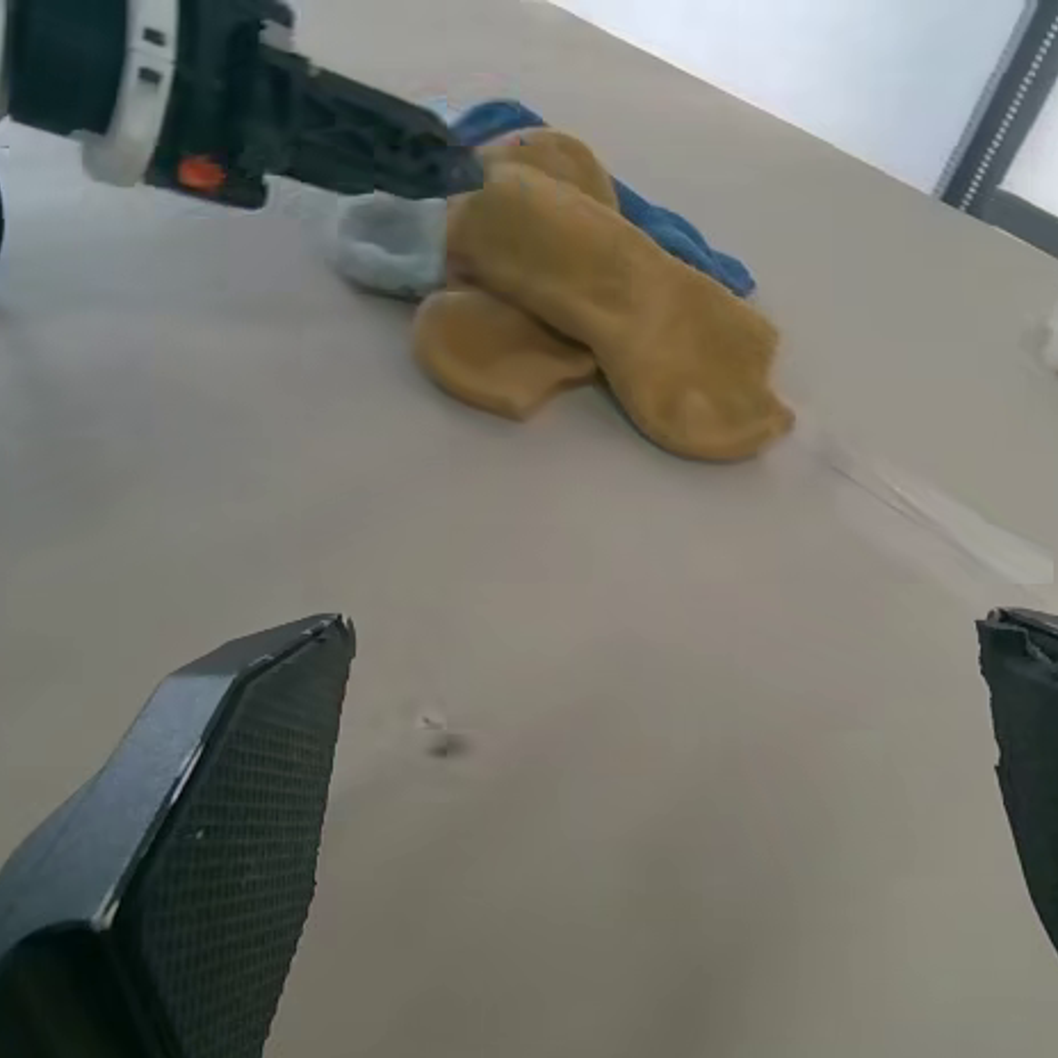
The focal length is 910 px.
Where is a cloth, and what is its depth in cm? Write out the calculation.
Position in the image: (564, 297)
Edge pixels: (448, 249), (777, 345)
Size in pixels = √((777 - 448)² + (345 - 249)²) = 343 px
Real size ≈ 14.3 cm
Depth = focal length · real size / size in pixels = 910 · 14.3 / 343 = 37.9 cm
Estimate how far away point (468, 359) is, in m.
0.341
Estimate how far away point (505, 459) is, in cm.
32.0
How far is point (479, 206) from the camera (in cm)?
37.3
